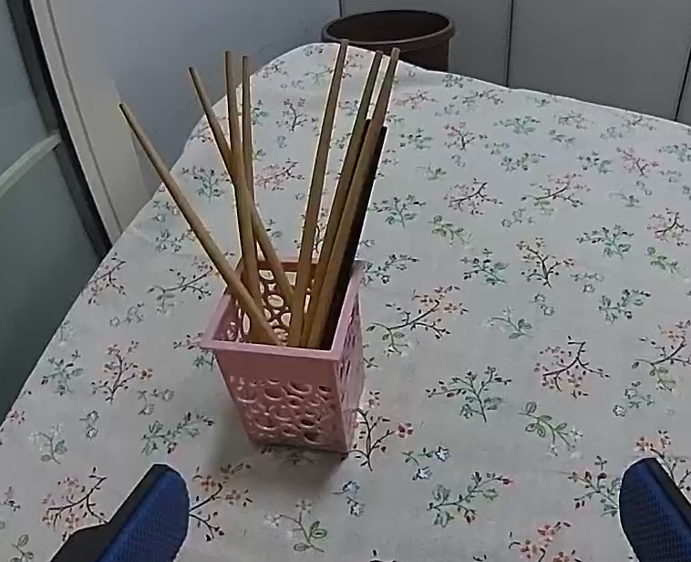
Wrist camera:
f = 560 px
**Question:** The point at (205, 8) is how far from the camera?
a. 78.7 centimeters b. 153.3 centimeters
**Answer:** a. 78.7 centimeters

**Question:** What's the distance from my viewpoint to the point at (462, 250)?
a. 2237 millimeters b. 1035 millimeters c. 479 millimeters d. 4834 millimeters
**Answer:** c. 479 millimeters

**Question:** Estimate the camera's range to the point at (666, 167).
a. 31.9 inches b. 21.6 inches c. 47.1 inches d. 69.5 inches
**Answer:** b. 21.6 inches

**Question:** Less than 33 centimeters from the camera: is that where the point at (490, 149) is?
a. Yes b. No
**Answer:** b. No

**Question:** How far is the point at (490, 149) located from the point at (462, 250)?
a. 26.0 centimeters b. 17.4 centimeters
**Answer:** b. 17.4 centimeters

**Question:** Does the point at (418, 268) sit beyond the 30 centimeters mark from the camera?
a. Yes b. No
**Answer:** a. Yes

